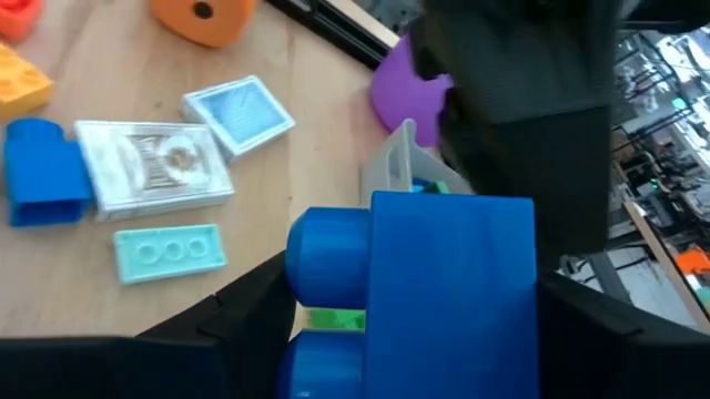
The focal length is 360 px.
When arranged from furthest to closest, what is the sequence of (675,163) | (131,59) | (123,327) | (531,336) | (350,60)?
(675,163)
(350,60)
(131,59)
(123,327)
(531,336)

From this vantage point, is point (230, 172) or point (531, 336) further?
point (230, 172)

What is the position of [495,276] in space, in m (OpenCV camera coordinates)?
(0.031, 0.017, 0.081)

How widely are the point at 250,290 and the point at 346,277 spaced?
0.073 ft

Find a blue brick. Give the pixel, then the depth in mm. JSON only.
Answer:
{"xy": [427, 290], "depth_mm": 81}

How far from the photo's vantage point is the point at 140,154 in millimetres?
244

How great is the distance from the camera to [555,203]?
93mm

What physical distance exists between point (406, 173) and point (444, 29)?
253 millimetres

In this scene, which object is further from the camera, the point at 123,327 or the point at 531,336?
the point at 123,327

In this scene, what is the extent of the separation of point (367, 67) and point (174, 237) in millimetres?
445

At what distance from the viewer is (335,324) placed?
0.914 feet

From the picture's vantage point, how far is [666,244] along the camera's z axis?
2242 millimetres

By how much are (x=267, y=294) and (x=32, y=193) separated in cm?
18.4

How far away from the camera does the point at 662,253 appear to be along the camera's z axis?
1996mm

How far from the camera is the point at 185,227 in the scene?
0.246 metres

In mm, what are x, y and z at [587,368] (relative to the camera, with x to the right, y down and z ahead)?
(42, 31, 65)

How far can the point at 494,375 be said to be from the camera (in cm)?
7.6

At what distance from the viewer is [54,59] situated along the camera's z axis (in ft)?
0.834
